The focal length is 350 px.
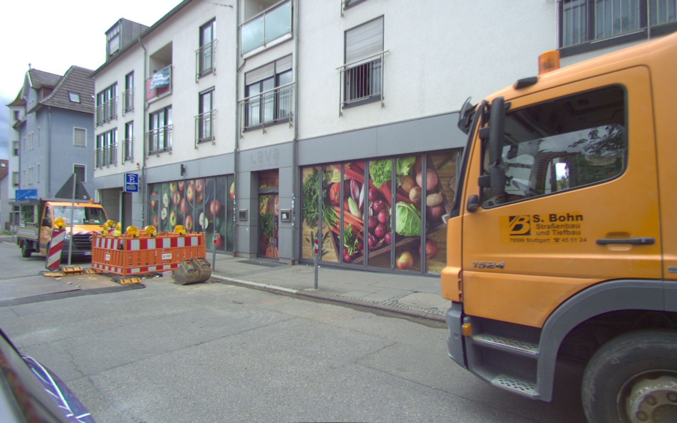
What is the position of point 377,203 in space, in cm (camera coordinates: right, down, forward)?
(116, -17, 931)

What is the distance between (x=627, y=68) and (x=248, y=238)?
11.8 m

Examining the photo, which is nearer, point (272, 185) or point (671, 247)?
point (671, 247)

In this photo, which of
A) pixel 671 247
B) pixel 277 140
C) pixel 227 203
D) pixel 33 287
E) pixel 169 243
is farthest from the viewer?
pixel 227 203

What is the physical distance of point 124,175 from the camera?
20.5 meters

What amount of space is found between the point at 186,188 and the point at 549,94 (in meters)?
15.8

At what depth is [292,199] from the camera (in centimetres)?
1101

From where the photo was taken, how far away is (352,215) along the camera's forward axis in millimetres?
9856

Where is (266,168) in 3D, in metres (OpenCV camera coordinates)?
(-2.29, -1.40, 12.04)

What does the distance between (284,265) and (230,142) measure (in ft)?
17.8

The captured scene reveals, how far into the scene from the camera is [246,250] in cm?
1267

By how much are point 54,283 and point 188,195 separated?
7922 millimetres

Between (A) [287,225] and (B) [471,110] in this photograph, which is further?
(A) [287,225]

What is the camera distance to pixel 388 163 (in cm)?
907

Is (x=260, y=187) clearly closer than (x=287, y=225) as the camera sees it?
No

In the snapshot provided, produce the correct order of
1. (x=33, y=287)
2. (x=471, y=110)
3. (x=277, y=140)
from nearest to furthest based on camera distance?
(x=471, y=110) → (x=33, y=287) → (x=277, y=140)

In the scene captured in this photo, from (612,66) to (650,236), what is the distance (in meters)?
1.04

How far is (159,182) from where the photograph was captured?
17.5 meters

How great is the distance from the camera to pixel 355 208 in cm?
977

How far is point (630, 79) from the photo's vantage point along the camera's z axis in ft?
6.81

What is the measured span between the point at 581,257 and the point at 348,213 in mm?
7834

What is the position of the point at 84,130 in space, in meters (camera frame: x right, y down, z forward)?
(-21.80, -6.76, 30.83)

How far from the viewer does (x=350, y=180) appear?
388 inches
